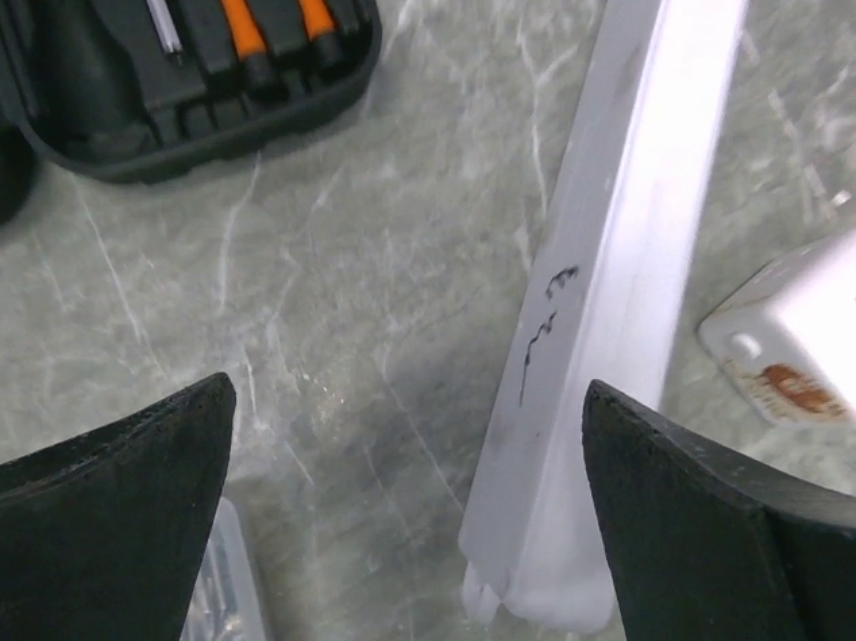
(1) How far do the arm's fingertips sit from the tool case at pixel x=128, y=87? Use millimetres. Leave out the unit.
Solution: 188
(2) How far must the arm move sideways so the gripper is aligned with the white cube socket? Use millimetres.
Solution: 149 to the right
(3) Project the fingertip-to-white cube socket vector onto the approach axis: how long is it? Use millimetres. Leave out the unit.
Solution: 47
